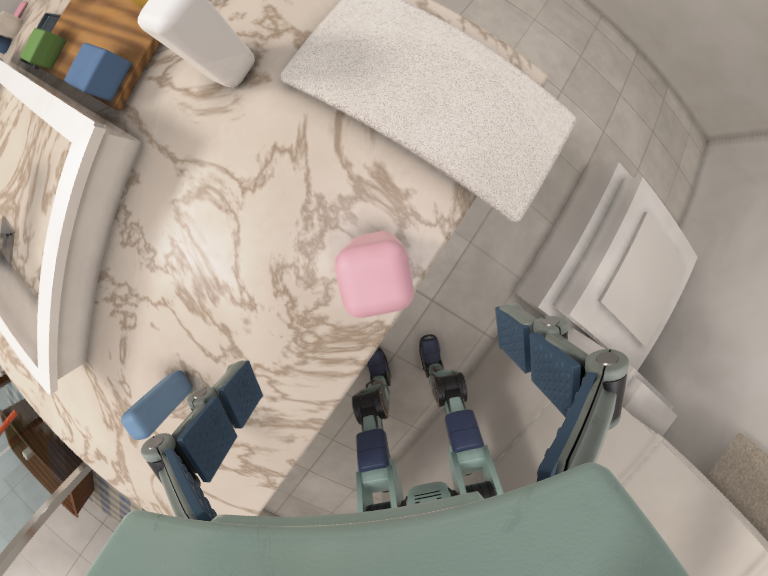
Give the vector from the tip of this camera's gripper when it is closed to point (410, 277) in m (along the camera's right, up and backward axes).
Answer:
(0.029, 0.046, -0.108)

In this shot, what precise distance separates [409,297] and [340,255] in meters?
0.069

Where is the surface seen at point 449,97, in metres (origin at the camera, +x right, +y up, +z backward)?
(0.092, 0.267, -0.382)

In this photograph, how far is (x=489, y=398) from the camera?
1.173m

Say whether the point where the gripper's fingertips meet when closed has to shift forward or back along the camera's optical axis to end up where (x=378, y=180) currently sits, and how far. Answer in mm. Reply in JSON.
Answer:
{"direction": "forward", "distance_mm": 269}

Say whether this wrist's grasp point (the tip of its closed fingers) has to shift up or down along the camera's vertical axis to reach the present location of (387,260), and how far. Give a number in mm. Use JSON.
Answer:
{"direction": "up", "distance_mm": 59}

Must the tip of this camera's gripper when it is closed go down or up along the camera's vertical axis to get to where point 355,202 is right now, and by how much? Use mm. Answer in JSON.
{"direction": "up", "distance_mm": 159}

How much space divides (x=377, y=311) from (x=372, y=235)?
125 mm

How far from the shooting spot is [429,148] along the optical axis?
1.311ft

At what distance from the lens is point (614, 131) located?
46.56 inches

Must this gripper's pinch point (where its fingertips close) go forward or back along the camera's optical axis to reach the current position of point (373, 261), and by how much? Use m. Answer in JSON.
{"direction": "forward", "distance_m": 0.094}

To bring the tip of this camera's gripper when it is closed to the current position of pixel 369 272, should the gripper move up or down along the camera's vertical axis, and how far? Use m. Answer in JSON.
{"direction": "up", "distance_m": 0.050}

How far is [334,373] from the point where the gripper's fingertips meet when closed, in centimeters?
35.8

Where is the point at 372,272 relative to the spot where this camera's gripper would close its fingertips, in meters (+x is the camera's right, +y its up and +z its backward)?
(-0.003, 0.050, -0.096)

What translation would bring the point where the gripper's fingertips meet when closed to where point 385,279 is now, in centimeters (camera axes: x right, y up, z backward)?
(0.7, 4.4, -9.7)

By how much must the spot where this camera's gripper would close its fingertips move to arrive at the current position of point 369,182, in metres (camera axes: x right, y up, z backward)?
(-0.015, 0.188, -0.269)

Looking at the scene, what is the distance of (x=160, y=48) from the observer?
1.183 ft

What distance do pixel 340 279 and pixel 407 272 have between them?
0.058 m

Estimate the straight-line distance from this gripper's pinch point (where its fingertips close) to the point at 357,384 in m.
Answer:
1.350

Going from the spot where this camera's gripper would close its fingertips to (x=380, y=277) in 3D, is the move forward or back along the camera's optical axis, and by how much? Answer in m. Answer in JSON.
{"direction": "forward", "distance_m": 0.097}
